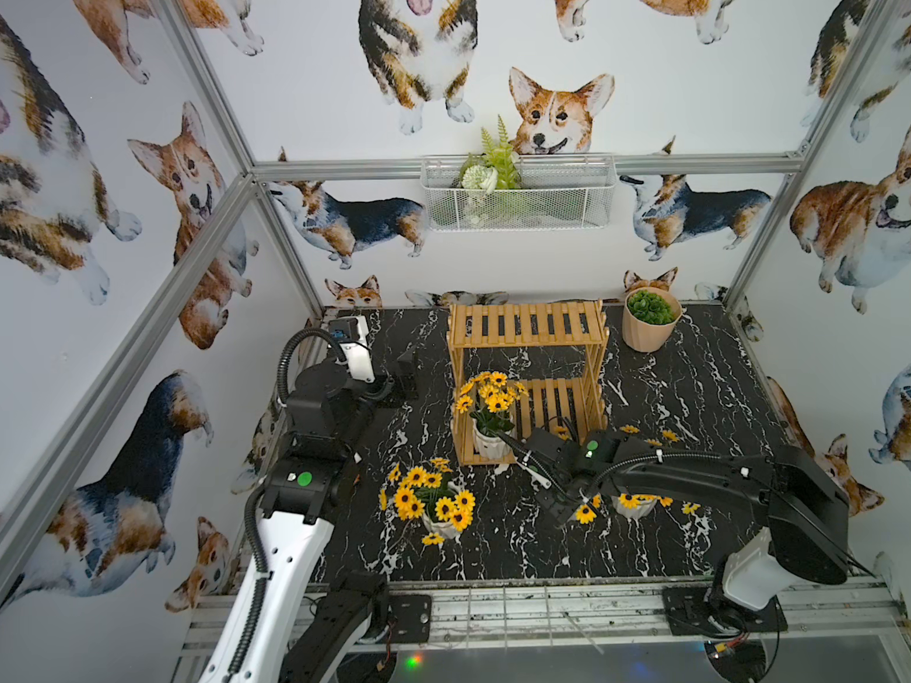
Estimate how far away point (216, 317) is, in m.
0.83
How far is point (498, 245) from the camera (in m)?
1.13
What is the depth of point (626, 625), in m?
0.75
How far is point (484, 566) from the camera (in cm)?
81.2
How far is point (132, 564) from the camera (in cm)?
63.5
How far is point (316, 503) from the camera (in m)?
0.46
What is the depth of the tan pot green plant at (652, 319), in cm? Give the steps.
Actual size ~ 16.6 cm
Opposite edges: (652, 287), (652, 351)
Size in the image = 351 - 287 = 64 px
Focal length ~ 440 px
Distance from the camera = focal length * actual size / size in the image = 440 * 16.6 / 64 = 114.1 cm
